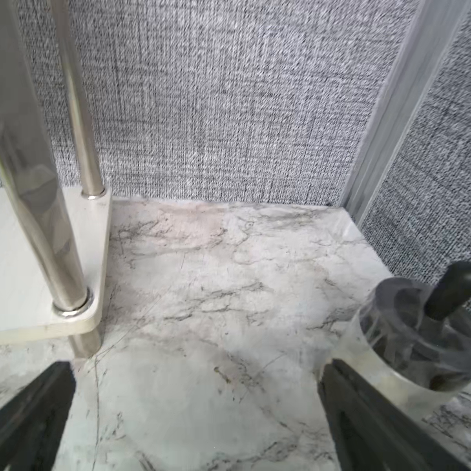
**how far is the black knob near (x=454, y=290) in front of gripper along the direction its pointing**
About 55 millimeters, forward only.

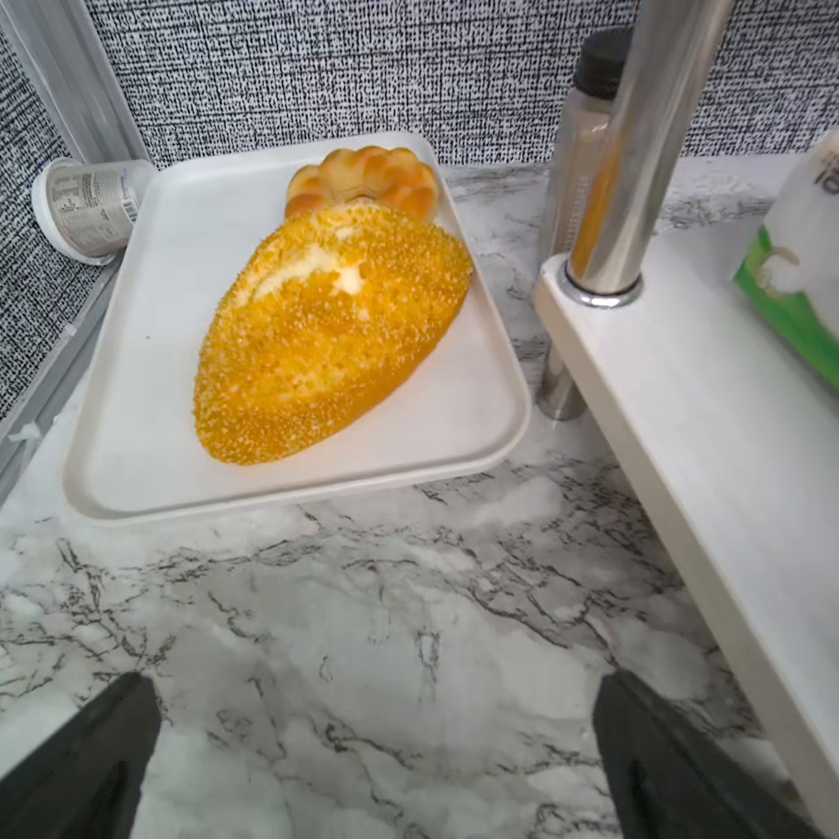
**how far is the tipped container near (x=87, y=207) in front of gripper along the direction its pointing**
About 311 millimeters, forward only.

